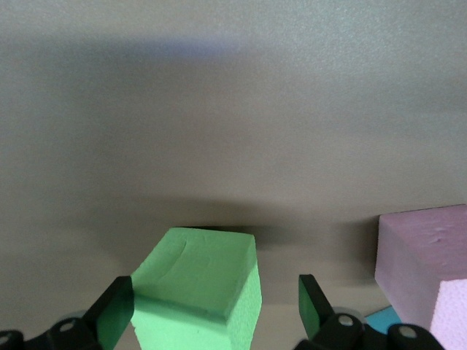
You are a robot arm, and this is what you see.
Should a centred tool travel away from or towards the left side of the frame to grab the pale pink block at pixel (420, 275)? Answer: away from
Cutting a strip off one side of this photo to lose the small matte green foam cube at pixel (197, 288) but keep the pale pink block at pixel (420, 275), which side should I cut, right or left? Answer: left
